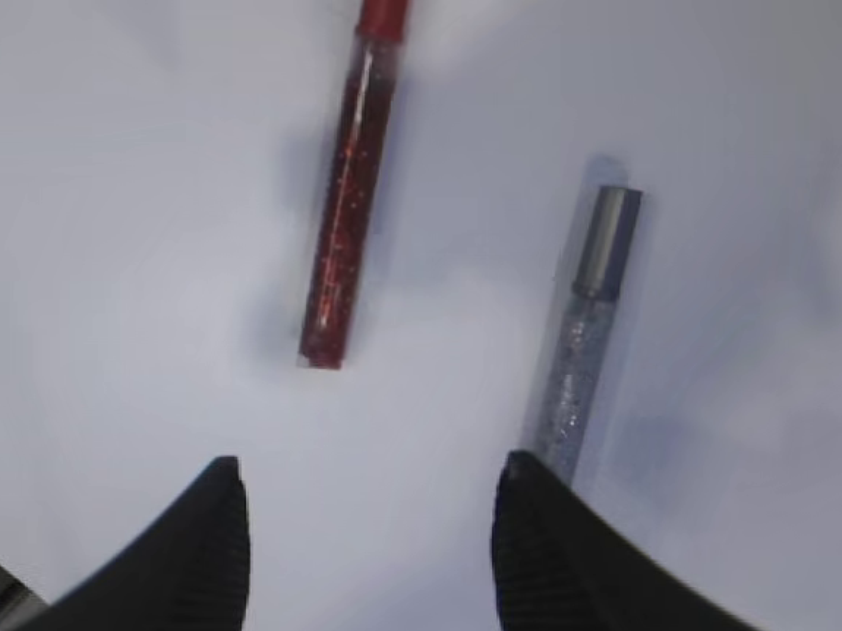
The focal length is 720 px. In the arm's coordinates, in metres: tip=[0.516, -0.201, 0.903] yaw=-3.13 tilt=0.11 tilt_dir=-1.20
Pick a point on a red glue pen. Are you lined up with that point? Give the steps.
Red glue pen: at (375, 62)
Where the gripper would land: (376, 292)
Gap right in the image: about -0.001 m
Gap up in the image: about 0.068 m
Image right, in the arm's axes = (cos(yaw), sin(yaw)) = (cos(-3.13), sin(-3.13)) = (-1.000, -0.012)
Image up, in the arm's axes = (-sin(yaw), cos(yaw)) = (0.012, -1.000)
Move = gap right * image right + gap up * image up = -0.001 * (-1.000, -0.012) + 0.068 * (0.012, -1.000) = (0.002, -0.068) m
New position = tip + move = (0.516, -0.201) + (0.002, -0.068) = (0.518, -0.269) m
Distance to move = sqrt(0.002^2 + (-0.068)^2) = 0.068 m
Lined up (within 0.02 m)? 0.068 >= 0.02, so no
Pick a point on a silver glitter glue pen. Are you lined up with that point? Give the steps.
Silver glitter glue pen: at (586, 318)
Where the gripper would land: (376, 292)
Gap right in the image: about 0.062 m
Gap up in the image: about -0.004 m
Image right, in the arm's axes = (cos(yaw), sin(yaw)) = (cos(-3.13), sin(-3.13)) = (-1.000, -0.012)
Image up, in the arm's axes = (-sin(yaw), cos(yaw)) = (0.012, -1.000)
Move = gap right * image right + gap up * image up = 0.062 * (-1.000, -0.012) + (-0.004) * (0.012, -1.000) = (-0.062, 0.003) m
New position = tip + move = (0.516, -0.201) + (-0.062, 0.003) = (0.454, -0.198) m
Distance to move = sqrt((-0.062)^2 + 0.003^2) = 0.062 m
Lined up (within 0.02 m)? 0.062 >= 0.02, so no
